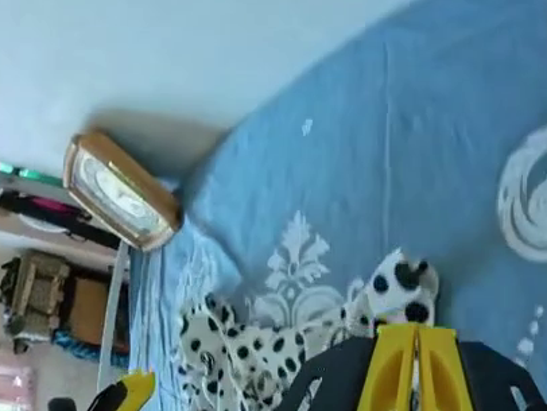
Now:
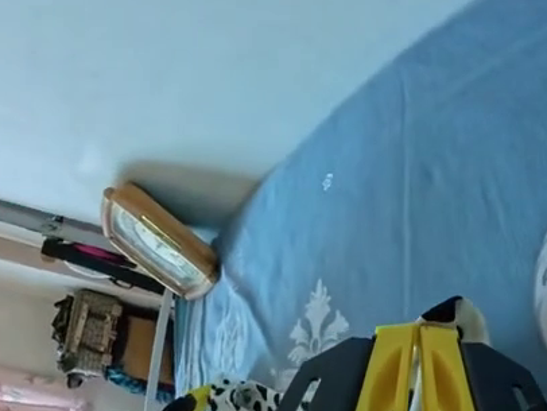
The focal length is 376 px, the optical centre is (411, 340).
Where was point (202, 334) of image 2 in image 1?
[162, 283]
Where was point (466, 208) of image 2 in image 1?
[441, 144]
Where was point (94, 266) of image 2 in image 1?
[50, 219]
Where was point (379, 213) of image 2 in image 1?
[361, 151]
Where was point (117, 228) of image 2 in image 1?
[78, 178]
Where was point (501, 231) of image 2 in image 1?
[471, 161]
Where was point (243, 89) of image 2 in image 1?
[229, 40]
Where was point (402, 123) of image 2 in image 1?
[383, 77]
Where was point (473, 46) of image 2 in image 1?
[452, 17]
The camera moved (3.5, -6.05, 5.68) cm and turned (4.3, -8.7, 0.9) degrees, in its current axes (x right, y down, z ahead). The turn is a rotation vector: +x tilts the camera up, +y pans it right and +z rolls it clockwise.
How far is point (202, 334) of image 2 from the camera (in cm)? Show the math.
In image 1: (162, 283)
Lens distortion: too large to triangulate
Estimated depth ≈ 98.3 cm
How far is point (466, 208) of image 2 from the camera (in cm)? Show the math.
In image 1: (441, 144)
Lens distortion: too large to triangulate
Estimated depth ≈ 28.5 cm
